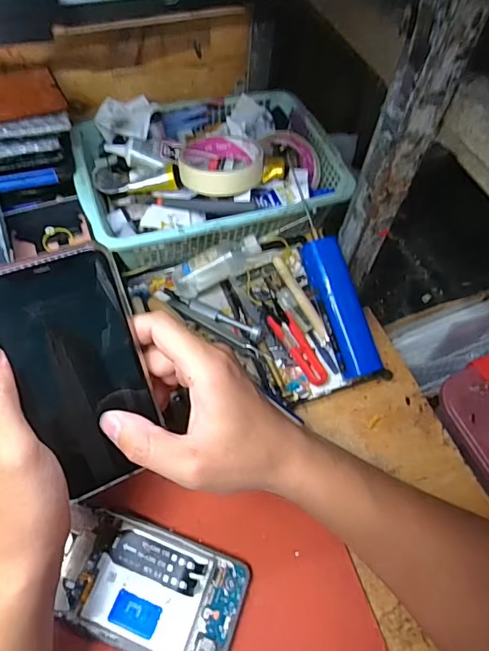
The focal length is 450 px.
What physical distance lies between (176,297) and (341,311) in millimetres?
164

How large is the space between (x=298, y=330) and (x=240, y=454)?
0.199 metres

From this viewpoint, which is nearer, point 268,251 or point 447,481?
point 447,481

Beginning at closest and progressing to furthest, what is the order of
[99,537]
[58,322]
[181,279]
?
[58,322] < [99,537] < [181,279]

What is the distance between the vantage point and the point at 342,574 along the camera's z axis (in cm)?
34.5

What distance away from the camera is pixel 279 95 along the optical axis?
53.2 cm

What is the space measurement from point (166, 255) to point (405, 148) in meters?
0.246

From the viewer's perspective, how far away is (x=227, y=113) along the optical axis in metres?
0.530

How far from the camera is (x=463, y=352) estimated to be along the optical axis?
54.2cm

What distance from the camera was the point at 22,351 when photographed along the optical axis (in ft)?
0.829

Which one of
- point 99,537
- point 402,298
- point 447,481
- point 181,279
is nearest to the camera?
point 99,537

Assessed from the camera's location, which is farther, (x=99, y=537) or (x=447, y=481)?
(x=447, y=481)

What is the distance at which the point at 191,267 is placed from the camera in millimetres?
441

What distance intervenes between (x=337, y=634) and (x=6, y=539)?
0.775 feet

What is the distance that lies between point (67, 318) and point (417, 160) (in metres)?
0.267

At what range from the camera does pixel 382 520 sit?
11.39 inches

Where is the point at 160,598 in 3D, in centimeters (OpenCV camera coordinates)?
(-5.9, 19.0, 32.1)

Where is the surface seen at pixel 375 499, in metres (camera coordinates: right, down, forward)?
(0.083, 0.110, 0.292)

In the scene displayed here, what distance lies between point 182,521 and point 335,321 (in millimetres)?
211

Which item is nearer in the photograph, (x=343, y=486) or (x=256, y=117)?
(x=343, y=486)

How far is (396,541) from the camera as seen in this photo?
29.0 cm

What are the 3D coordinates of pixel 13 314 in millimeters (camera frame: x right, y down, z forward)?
(-127, -6, 247)

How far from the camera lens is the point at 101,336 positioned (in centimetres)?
27.3
